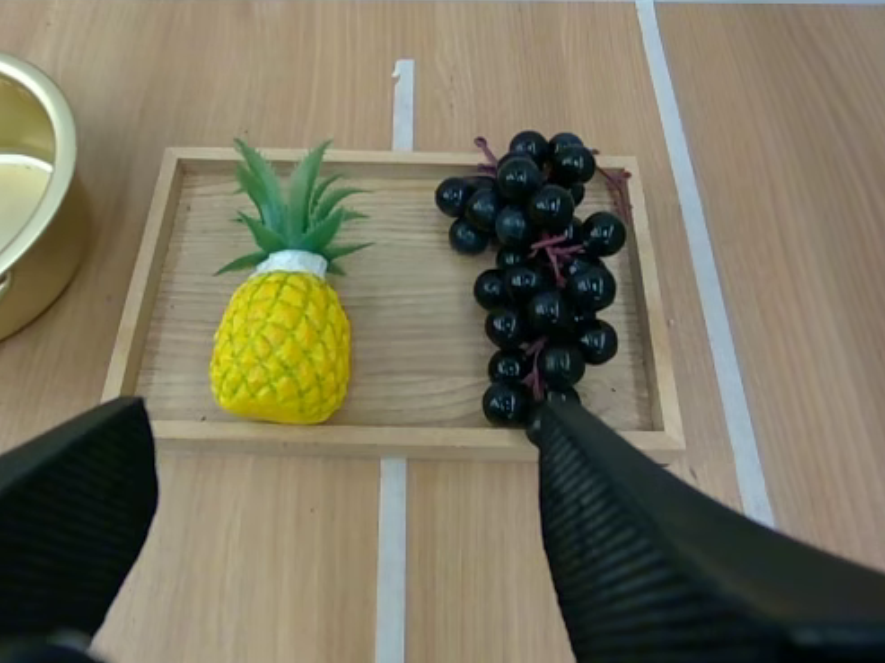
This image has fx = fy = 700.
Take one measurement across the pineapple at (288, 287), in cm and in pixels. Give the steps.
Actual span ≈ 12.6 cm
Opposite edges: (271, 421), (307, 154)
Span in pixels = √((307 − 271)² + (421 − 154)²) = 269 px
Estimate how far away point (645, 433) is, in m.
0.305
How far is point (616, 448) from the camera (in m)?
0.094
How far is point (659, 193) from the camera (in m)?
0.397
